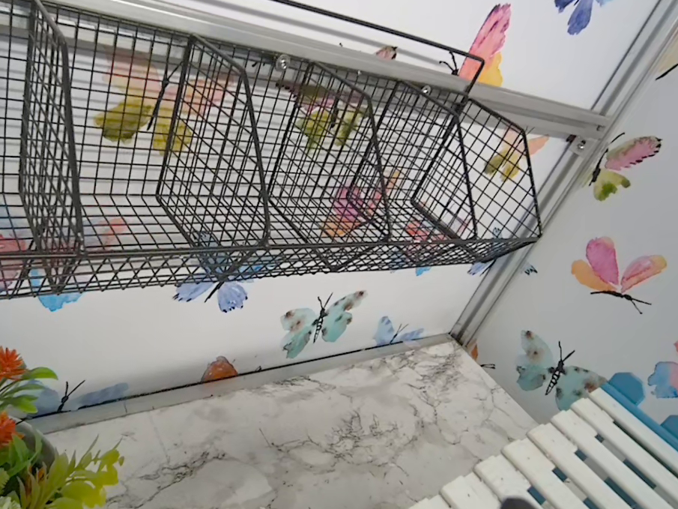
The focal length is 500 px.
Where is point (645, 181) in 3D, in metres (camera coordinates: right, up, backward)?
(0.426, 0.103, -0.838)

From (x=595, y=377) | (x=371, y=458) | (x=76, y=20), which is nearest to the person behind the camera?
(x=76, y=20)

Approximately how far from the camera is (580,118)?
0.79 m

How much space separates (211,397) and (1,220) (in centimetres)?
34.3

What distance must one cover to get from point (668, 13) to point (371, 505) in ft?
2.37

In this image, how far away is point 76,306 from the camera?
0.46 meters

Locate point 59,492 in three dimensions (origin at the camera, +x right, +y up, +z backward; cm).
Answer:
(-18.5, -14.8, -30.7)

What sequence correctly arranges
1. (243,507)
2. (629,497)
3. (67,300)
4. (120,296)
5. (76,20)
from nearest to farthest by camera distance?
(76,20), (629,497), (67,300), (120,296), (243,507)

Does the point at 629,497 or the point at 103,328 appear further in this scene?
the point at 103,328

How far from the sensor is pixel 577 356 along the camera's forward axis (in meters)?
0.92

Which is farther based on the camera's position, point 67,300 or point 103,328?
point 103,328

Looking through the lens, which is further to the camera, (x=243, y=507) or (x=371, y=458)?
(x=371, y=458)

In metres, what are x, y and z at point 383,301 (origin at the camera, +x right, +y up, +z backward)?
(0.060, -0.067, -0.819)

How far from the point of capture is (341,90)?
1.557ft

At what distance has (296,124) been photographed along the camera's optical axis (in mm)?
478

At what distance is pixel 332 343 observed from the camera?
2.630 ft

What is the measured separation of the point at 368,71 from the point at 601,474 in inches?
13.16

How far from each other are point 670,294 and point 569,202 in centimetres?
18.1

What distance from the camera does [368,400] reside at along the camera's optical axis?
0.74 meters

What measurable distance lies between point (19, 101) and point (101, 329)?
0.26m

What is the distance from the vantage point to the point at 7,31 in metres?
0.27

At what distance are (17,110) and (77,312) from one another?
0.21m

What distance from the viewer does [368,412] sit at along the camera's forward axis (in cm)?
72.3
